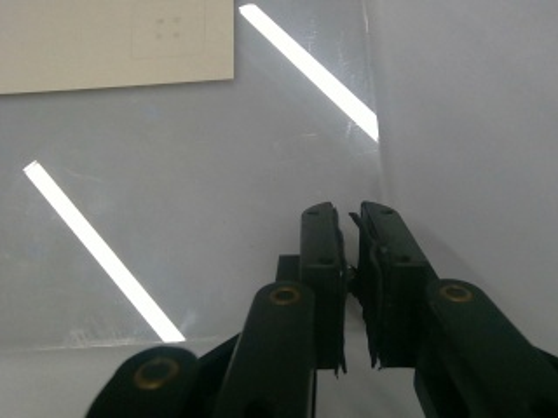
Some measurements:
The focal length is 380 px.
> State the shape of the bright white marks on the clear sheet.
Long, thin, straight strips
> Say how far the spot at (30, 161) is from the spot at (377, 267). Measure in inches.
Around 5 in.
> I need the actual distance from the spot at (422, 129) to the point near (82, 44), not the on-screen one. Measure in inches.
Around 5 in.
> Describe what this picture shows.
A black two-fingered gripper reaches over a pale surface with a clear, shiny sheet on it, two bright white strips, and the corner of a flat beige item.
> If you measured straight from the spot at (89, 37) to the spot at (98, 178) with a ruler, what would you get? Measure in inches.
Around 2 in.
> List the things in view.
A black gripper, a clear shiny sheet, two bright white strips, a flat beige item and a pale surface.
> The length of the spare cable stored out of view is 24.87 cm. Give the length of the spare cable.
24.87 cm
